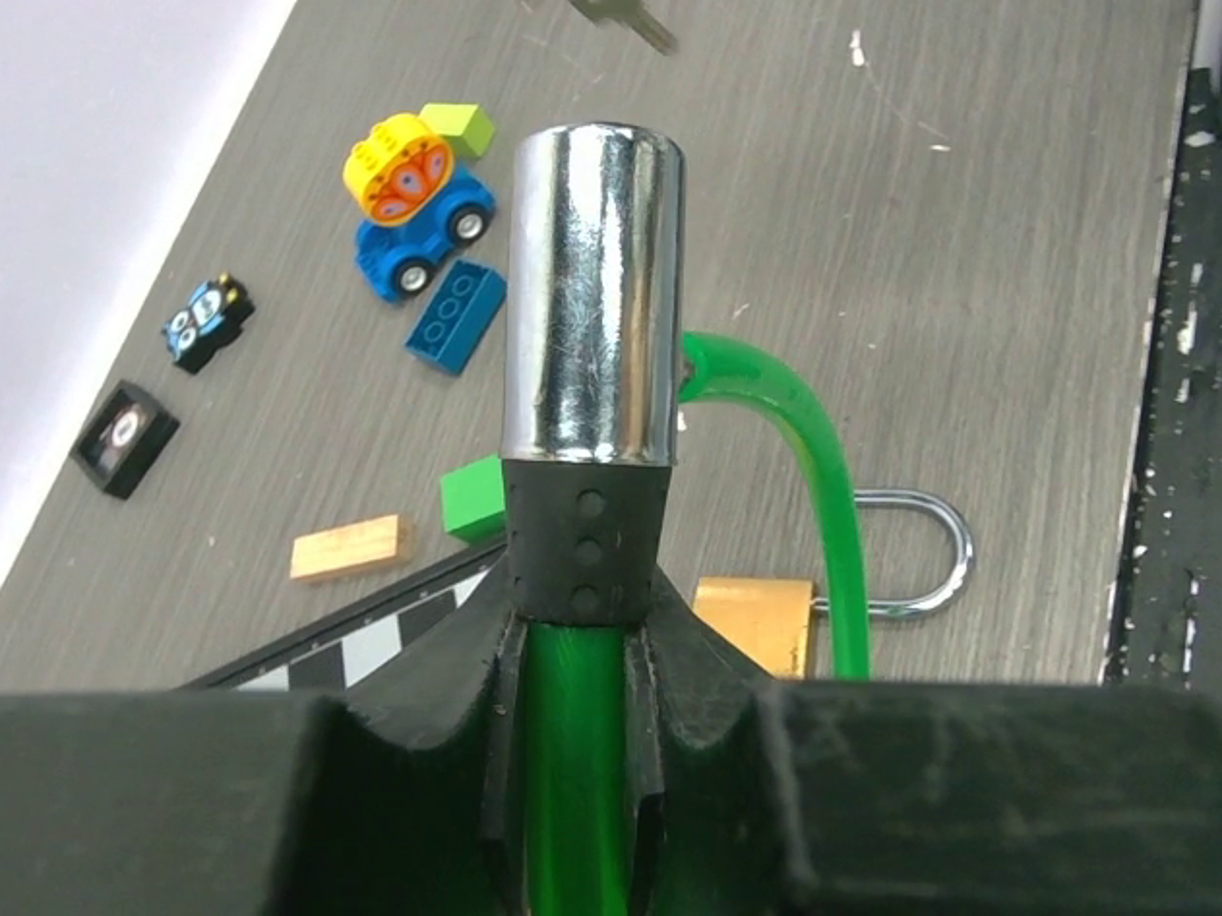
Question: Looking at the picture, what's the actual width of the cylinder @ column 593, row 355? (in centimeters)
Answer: 1.9

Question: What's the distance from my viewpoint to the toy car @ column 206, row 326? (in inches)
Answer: 23.7

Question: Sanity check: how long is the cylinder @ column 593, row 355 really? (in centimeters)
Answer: 3.7

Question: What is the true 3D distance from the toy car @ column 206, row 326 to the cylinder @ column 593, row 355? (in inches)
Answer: 23.1

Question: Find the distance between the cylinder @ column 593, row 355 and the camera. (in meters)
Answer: 0.092

